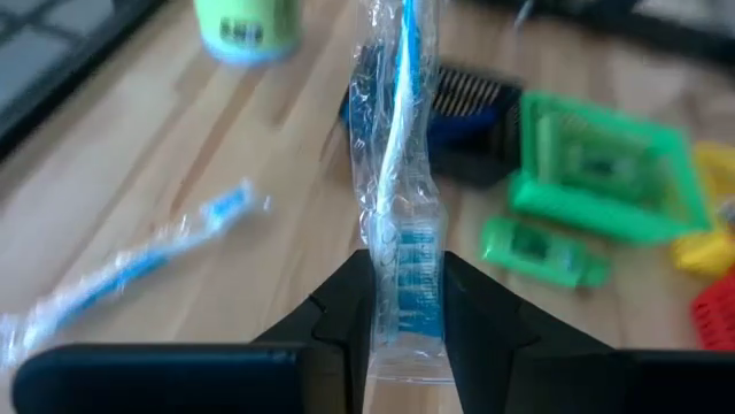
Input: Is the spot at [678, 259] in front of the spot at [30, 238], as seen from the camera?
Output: no
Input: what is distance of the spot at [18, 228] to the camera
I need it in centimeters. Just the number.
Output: 26.8
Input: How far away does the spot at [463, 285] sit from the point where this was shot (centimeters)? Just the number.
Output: 8.2
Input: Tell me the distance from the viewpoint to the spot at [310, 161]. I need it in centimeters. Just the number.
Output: 33.9
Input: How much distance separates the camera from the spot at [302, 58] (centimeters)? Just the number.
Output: 41.1
